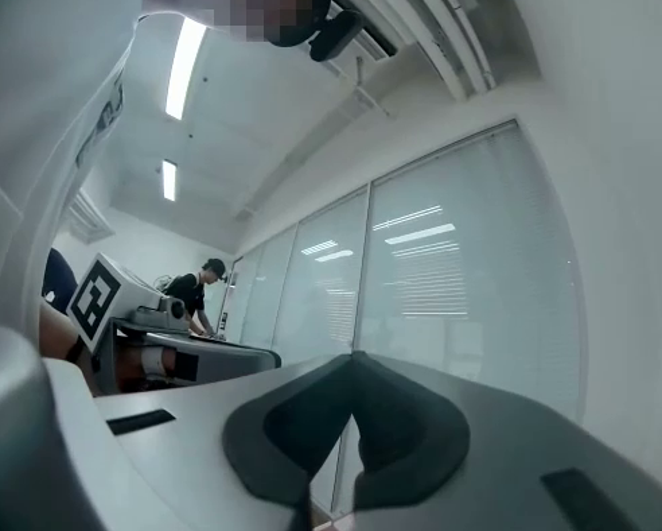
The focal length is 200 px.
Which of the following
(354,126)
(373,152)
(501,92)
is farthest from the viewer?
(354,126)

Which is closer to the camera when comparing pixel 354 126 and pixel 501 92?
pixel 501 92

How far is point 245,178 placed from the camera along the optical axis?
2.895m

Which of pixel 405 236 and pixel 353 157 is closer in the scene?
pixel 405 236

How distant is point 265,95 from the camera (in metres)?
1.790

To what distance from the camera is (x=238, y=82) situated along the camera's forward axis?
1626 mm

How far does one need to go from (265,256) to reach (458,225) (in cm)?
243.7

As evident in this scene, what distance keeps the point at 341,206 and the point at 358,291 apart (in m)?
0.911

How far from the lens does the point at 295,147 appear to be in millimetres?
2397

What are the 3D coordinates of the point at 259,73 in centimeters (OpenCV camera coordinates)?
(-80.7, -194.6, 156.2)

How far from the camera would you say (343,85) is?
5.619 feet

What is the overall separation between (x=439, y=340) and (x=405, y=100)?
220.7 cm

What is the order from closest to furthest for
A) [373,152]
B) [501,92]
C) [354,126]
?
[501,92] < [373,152] < [354,126]

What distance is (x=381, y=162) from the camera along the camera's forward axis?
160.6 centimetres

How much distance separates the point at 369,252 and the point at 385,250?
138mm

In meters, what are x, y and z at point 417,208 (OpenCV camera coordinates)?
(0.567, -0.375, 1.225)

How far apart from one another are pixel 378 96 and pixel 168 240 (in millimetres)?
3704

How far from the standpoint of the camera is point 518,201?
745 millimetres

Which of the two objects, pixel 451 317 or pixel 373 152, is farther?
pixel 373 152

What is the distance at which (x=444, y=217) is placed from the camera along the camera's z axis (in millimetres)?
1061

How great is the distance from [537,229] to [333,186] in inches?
71.20

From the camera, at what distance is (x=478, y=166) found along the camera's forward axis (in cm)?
95.4

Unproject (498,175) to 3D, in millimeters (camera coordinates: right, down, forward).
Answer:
(930, -497, 849)
